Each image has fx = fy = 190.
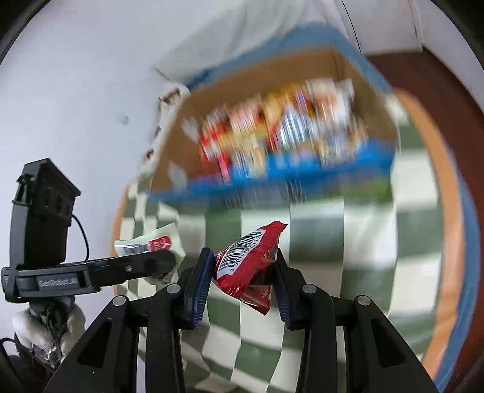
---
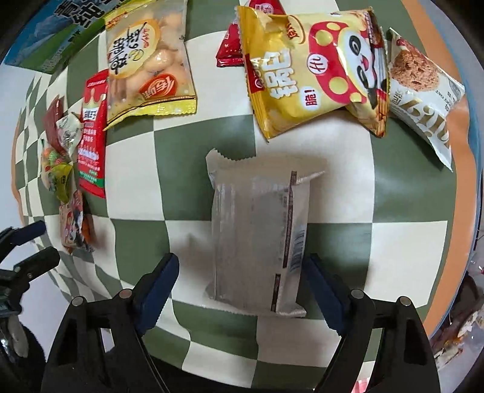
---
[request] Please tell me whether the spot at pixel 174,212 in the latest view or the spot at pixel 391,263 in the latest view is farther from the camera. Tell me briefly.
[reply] The spot at pixel 174,212 in the latest view lies farther out.
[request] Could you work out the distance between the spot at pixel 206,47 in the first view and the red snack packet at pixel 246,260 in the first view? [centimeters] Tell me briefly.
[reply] Best guess: 167.5cm.
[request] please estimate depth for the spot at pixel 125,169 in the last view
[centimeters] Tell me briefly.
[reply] It's roughly 18.7cm from the lens.
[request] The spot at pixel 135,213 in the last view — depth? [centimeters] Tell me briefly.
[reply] Somewhere near 18.4cm.
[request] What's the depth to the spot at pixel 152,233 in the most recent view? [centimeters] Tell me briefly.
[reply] The camera is 17.8cm from the spot at pixel 152,233 in the most recent view.
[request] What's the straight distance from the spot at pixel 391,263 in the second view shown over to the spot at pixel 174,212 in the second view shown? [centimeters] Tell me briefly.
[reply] Somewhere around 20.4cm.
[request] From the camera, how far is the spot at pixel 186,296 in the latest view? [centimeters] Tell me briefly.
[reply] It's 17.5cm away.
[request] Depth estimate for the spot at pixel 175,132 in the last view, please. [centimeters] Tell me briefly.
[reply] About 16.4cm from the camera.
